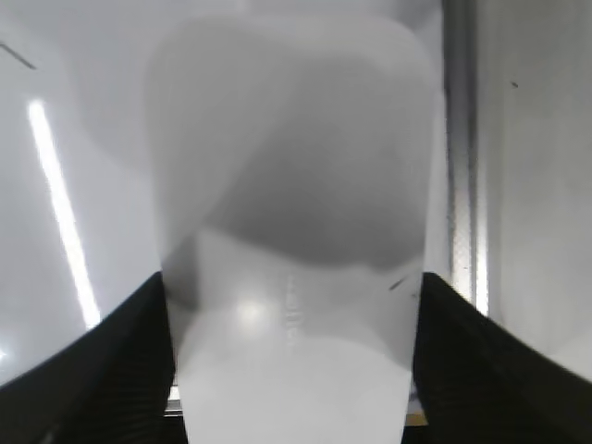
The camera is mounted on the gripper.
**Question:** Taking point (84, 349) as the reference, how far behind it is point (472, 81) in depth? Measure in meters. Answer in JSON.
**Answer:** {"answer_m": 0.126}

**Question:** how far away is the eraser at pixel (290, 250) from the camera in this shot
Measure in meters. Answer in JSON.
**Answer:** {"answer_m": 0.103}

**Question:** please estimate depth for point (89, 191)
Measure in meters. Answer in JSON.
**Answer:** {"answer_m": 0.233}

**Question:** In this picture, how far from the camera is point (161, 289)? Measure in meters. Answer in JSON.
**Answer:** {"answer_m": 0.103}

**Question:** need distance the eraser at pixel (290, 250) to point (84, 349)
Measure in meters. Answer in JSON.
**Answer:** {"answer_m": 0.045}

